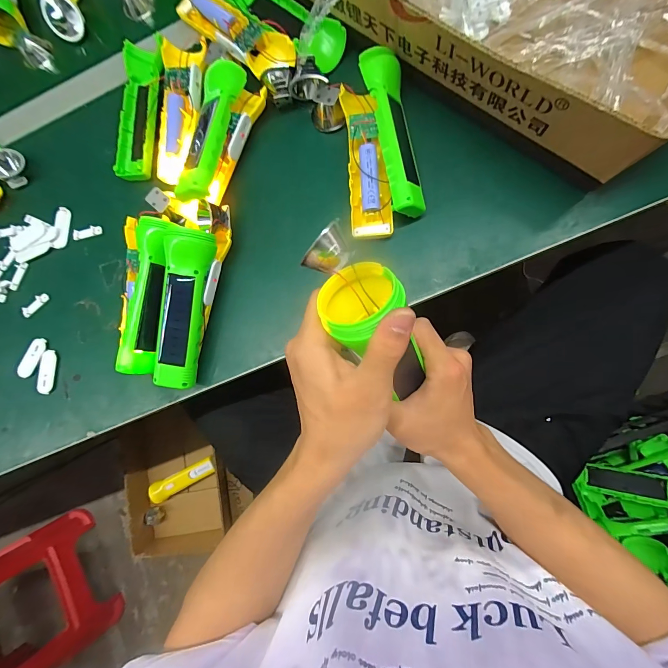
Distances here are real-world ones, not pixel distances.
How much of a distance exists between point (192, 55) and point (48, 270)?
0.308 meters

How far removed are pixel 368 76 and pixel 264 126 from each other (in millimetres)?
128

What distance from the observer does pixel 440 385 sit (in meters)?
0.240

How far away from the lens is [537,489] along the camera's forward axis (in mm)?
267

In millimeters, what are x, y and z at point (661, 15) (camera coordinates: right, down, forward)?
(290, -282, 290)

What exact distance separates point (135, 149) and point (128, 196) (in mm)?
57

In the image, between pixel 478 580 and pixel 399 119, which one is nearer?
pixel 478 580

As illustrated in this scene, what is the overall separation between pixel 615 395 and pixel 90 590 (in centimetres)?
159.9

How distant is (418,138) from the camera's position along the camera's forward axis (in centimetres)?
34.8

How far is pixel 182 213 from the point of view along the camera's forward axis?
37.8cm

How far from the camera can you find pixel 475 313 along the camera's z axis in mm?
1087

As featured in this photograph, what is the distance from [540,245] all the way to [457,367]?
7.18 inches

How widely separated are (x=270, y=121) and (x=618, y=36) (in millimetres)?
337

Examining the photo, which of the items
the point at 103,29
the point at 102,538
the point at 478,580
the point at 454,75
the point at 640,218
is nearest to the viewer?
the point at 478,580

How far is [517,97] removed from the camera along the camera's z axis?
28.1 cm

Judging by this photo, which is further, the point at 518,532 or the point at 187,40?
the point at 187,40

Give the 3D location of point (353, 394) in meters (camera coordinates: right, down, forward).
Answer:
(0.012, 0.036, 0.191)

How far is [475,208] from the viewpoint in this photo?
33.9cm

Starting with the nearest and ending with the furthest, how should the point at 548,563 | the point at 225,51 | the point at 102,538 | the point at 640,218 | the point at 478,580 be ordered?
1. the point at 478,580
2. the point at 548,563
3. the point at 225,51
4. the point at 640,218
5. the point at 102,538

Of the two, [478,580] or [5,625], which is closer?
[478,580]

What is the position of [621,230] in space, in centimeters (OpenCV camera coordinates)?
(93.0, -33.6, 106.0)

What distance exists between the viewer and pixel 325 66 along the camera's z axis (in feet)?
1.215

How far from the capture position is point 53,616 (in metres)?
1.267
